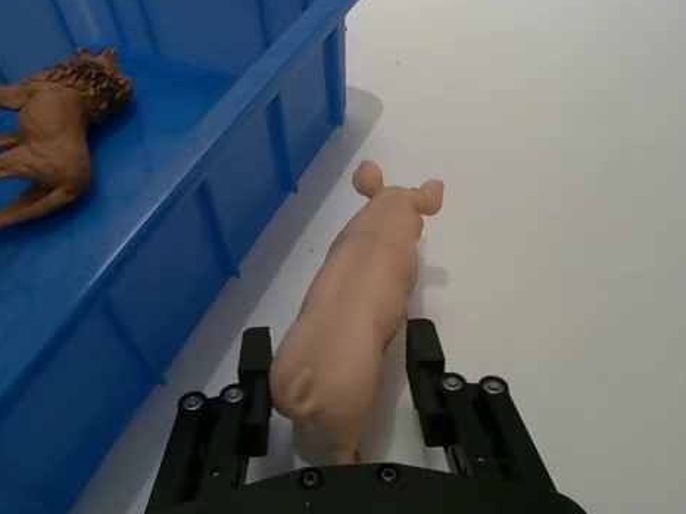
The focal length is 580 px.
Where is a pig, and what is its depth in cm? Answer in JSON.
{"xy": [327, 368], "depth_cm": 15.3}
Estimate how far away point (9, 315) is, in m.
0.21
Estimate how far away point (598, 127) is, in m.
0.27
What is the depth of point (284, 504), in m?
0.10
